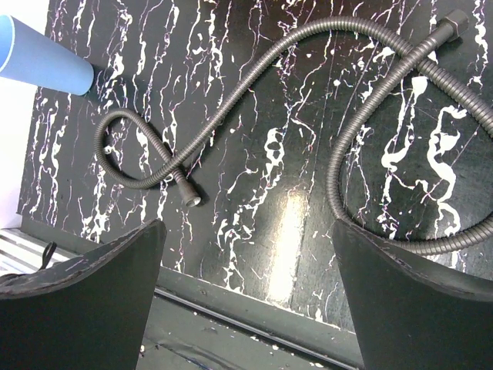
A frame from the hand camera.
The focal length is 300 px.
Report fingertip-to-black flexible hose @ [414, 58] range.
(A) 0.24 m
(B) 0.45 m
(A) 0.24 m
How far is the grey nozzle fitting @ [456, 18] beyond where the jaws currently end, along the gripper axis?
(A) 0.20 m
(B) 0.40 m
(A) 0.20 m
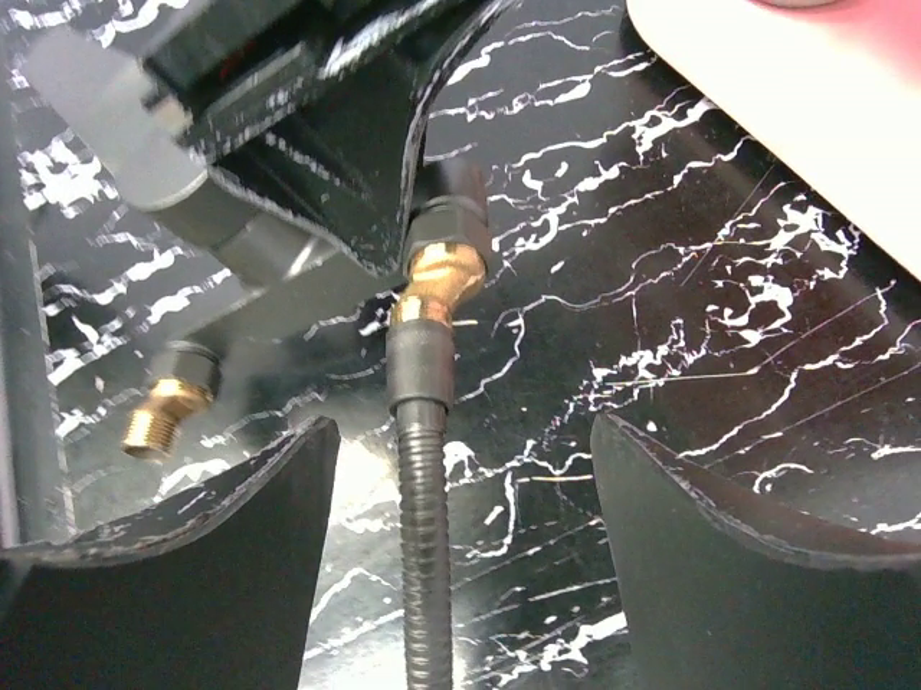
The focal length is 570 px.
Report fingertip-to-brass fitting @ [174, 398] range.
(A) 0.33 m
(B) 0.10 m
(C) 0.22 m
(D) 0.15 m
(D) 0.15 m
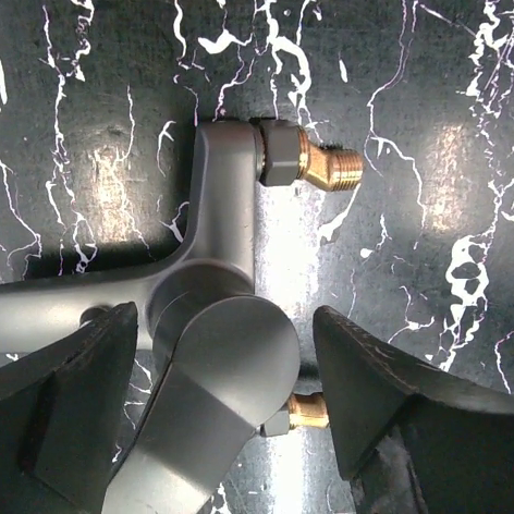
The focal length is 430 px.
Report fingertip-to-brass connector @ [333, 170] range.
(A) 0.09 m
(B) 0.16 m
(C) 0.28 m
(A) 0.09 m
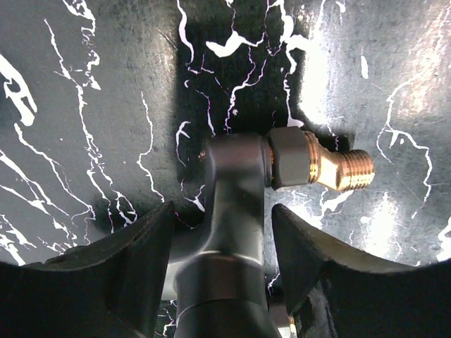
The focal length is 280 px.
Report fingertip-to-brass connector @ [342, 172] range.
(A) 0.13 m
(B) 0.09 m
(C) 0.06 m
(C) 0.06 m
